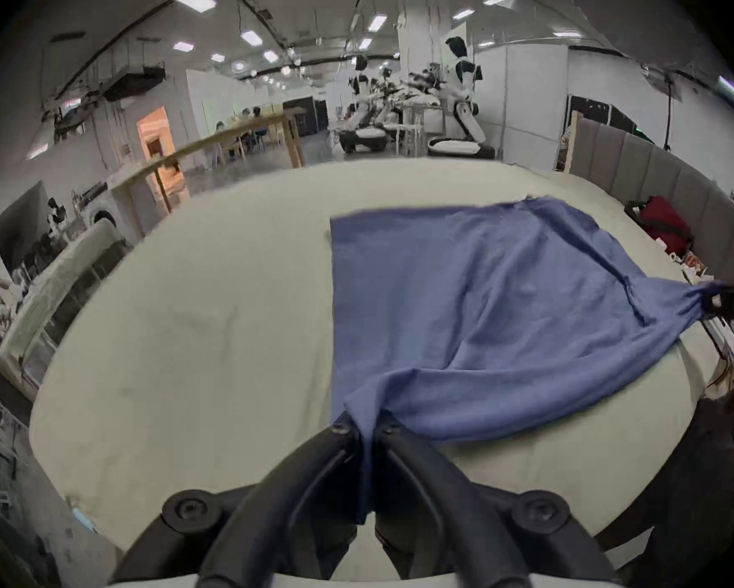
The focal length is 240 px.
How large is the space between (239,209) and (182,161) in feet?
23.472

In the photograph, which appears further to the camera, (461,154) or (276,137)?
(276,137)

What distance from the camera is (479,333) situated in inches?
8.59

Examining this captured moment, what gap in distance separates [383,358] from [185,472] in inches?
9.49

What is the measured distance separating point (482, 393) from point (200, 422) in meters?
0.272

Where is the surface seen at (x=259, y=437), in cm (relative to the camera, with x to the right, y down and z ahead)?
(-9.9, 13.1, 18.2)

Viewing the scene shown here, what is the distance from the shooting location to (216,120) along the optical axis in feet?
15.954

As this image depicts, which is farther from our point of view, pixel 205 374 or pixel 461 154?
pixel 461 154

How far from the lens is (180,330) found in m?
0.291

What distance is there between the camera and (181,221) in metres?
0.701

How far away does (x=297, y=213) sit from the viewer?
1.758 feet

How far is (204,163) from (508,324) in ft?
24.462

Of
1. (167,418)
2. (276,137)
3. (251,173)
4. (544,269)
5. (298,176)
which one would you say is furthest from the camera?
(276,137)

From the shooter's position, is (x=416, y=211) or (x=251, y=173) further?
(x=251, y=173)

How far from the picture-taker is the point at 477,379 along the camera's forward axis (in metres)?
0.164

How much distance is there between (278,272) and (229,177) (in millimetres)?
4840

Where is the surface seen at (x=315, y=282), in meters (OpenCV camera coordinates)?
(-0.071, -0.016, 0.332)

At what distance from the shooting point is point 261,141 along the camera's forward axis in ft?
17.329

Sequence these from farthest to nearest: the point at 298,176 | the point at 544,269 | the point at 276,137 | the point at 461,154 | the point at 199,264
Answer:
the point at 276,137 → the point at 461,154 → the point at 298,176 → the point at 199,264 → the point at 544,269

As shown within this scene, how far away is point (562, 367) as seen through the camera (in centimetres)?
17.1

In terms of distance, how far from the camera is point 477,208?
0.451m

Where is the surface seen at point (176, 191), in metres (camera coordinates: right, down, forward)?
(-4.318, -2.407, 4.088)

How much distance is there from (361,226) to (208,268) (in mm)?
310
